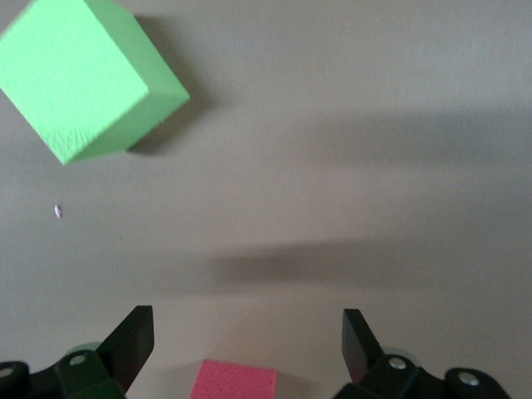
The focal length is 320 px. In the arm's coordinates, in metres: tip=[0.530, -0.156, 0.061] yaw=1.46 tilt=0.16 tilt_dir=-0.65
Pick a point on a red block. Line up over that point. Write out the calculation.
Red block: pixel (233, 380)
Going straight down, the gripper lands at: (262, 267)
Gap right in the picture ≈ -0.023 m
Gap up in the picture ≈ -0.087 m
Picture right, in the arm's axes = (cos(yaw), sin(yaw)) = (cos(1.46), sin(1.46)) = (0.111, 0.994)
Picture up, in the arm's axes = (-sin(yaw), cos(yaw)) = (-0.994, 0.111)
Move = gap right × picture right + gap up × picture up = -0.023 × (0.111, 0.994) + (-0.087) × (-0.994, 0.111) = (0.084, -0.033) m
Goal = tip + move = (0.530, -0.156) + (0.084, -0.033) = (0.614, -0.189) m
Length of the move = √(0.084² + (-0.033)²) = 0.090 m
Lined up to begin with (within 0.02 m)? 0.090 ≥ 0.02, so no
